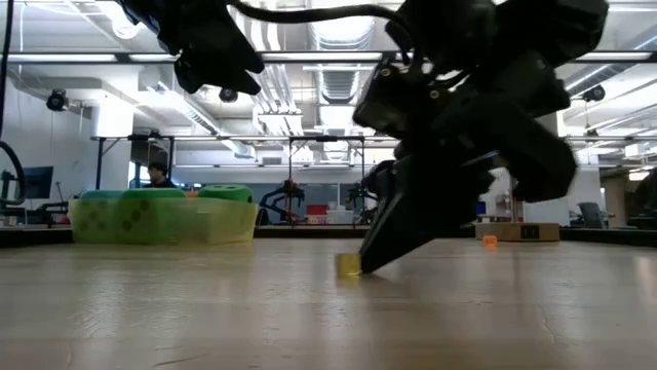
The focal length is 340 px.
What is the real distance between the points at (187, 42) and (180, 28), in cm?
6.4
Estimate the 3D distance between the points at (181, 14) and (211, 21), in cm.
3.4
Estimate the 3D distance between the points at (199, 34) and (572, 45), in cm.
30.6
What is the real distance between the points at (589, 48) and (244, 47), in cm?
28.7
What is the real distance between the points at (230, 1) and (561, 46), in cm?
32.5
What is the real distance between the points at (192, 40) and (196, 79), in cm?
7.2
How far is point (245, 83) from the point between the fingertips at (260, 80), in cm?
2.7
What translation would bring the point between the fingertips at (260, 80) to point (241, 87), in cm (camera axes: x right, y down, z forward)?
-2.3, 0.2, 1.7
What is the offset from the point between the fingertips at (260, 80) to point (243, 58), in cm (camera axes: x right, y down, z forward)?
-0.9, -1.1, -3.2
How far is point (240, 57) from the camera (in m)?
0.306
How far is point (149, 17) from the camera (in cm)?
31.3
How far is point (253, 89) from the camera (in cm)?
35.9
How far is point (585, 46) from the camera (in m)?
0.263
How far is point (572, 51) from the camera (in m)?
0.265
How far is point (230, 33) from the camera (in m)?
0.304
